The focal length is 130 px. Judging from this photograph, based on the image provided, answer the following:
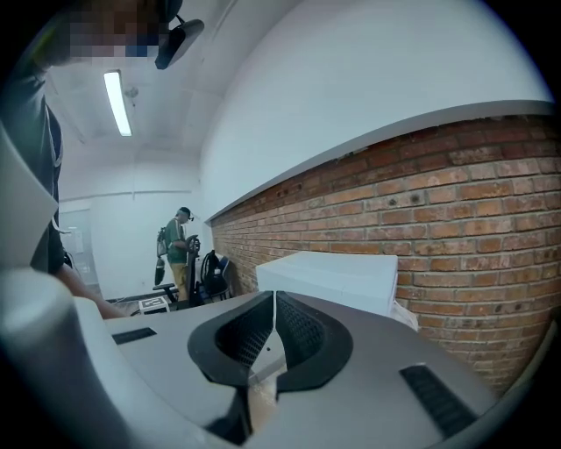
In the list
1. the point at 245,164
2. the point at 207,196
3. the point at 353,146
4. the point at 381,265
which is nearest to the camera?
the point at 381,265

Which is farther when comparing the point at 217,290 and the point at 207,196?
the point at 207,196

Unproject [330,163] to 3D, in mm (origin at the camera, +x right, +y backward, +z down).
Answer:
(256, -597, -303)

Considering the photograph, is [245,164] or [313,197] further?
[245,164]

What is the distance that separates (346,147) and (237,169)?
35.76 inches

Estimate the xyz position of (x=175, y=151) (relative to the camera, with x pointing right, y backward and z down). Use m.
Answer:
(-2.318, -2.332, -1.667)

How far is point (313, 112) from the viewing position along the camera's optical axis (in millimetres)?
471

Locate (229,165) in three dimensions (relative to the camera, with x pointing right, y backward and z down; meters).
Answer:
(-0.491, -1.222, -0.598)

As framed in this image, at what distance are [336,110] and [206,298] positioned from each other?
1.992 m

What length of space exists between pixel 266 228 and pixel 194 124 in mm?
2469

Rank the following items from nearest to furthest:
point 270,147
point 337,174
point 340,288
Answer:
point 340,288 → point 337,174 → point 270,147

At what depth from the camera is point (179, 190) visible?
7.908 feet

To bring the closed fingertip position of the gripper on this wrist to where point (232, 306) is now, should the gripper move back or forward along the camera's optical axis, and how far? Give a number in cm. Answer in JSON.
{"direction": "back", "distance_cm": 2.8}

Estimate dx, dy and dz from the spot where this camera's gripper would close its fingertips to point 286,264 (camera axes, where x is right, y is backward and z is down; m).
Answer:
(0.038, -0.400, 0.102)

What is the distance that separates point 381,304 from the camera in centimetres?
19.2

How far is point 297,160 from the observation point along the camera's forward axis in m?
0.574

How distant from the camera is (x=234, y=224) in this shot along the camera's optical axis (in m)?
1.589

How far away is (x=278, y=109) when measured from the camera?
0.630m

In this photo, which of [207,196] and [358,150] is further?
[207,196]

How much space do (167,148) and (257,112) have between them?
9.418 ft

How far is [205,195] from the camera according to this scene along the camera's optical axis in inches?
86.11

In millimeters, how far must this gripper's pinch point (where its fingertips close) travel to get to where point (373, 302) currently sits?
239

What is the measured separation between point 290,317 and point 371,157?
0.627 m

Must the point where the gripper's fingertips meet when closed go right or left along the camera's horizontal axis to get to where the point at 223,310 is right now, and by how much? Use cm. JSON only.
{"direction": "left", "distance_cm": 2.8}

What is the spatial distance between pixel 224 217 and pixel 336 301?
1868 mm

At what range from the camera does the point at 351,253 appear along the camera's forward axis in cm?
55.4

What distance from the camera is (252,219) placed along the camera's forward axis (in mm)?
1237
